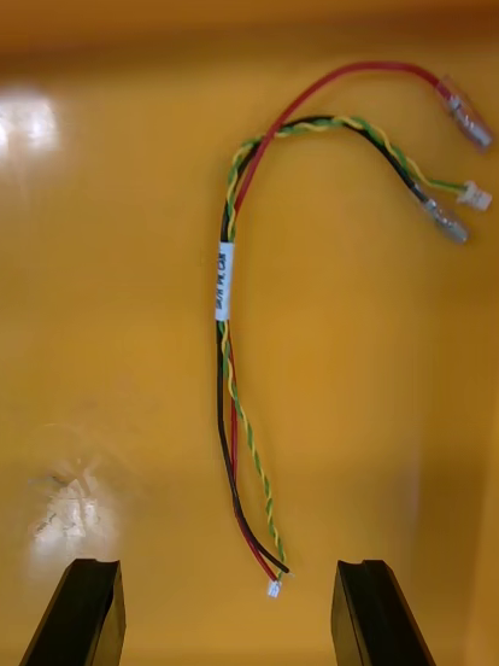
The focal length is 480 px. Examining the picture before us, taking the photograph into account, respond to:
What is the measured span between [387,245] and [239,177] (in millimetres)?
49

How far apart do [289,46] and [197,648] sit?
221 mm

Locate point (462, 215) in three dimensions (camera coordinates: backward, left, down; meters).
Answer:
(-0.143, -0.062, -0.035)

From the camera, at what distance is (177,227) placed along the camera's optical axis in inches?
5.71

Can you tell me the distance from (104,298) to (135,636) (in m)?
0.143

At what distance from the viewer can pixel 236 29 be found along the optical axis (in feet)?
0.423

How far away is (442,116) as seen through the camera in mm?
135

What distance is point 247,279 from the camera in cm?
14.9

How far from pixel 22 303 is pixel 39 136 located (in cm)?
5.2

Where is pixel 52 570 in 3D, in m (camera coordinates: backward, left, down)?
(-0.183, 0.079, 0.095)

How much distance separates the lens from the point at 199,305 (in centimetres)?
15.2

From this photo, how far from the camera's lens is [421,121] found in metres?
0.135

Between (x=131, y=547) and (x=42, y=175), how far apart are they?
13.6 cm

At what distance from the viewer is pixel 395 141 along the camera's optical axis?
0.450ft

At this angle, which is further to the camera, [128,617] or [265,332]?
[128,617]

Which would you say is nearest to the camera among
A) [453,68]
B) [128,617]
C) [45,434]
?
[453,68]

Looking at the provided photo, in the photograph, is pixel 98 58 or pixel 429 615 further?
pixel 429 615

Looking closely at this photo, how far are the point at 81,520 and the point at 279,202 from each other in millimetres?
136

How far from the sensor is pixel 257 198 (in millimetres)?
142

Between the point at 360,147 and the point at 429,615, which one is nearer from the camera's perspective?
the point at 360,147

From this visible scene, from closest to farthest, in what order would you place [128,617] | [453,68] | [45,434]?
[453,68] < [45,434] < [128,617]

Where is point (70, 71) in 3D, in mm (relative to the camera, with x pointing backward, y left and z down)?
(-133, 51, -74)

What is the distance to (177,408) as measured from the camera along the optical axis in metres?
0.162
